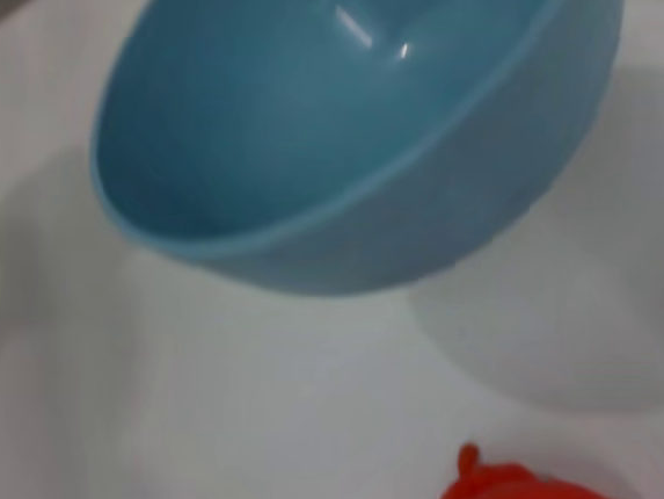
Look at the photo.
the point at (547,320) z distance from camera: 267 mm
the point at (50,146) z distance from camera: 471 mm
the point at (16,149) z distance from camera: 486 mm
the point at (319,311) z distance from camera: 314 mm
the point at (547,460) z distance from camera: 242 mm
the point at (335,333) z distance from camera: 305 mm
